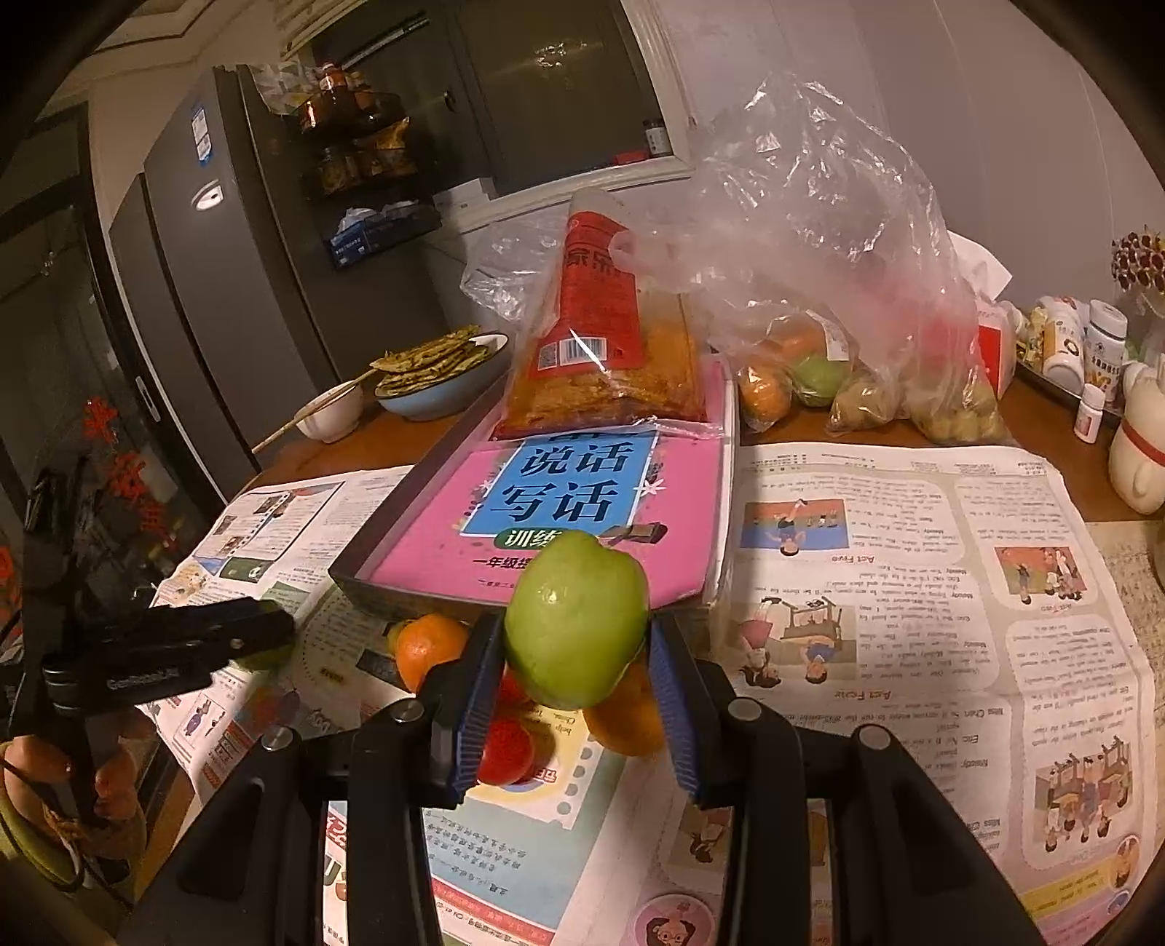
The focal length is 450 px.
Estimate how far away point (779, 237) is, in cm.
23.2
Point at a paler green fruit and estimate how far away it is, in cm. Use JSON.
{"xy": [576, 615], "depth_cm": 10.3}
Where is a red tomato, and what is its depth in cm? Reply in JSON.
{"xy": [507, 757], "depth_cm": 14.9}
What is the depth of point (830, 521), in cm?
22.2
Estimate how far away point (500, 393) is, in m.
0.43
